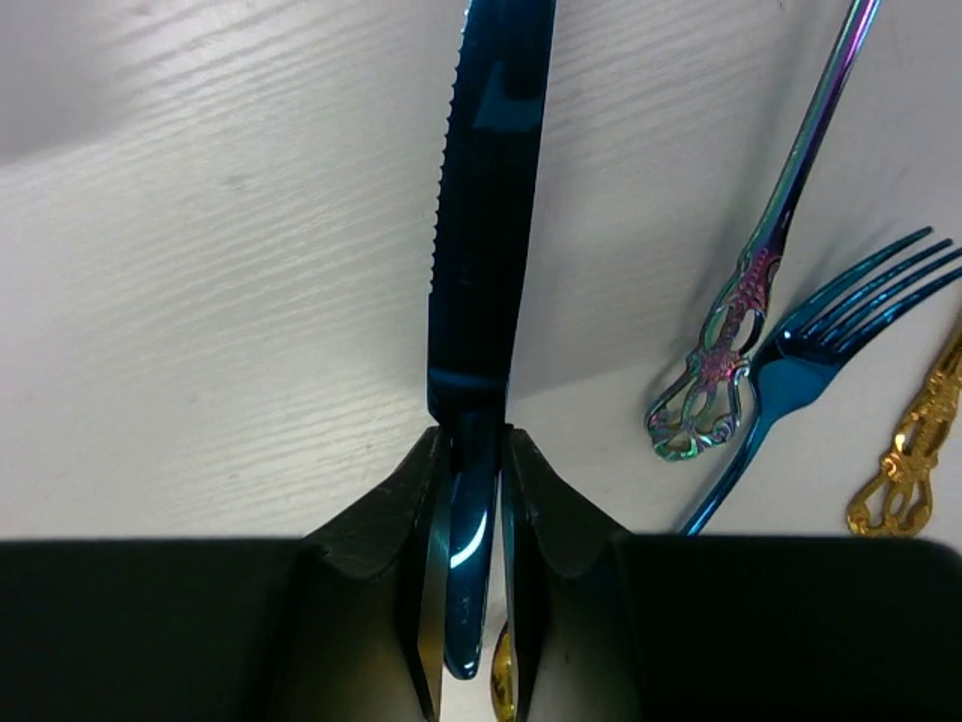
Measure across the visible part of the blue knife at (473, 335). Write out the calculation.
Physical size ≈ 1.8 cm
Opposite edges: (429, 330), (513, 340)
Size in pixels = √((513 − 429)² + (340 − 330)²) = 85 px
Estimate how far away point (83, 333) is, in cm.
15.0
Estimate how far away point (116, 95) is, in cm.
12.8
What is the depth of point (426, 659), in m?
0.08
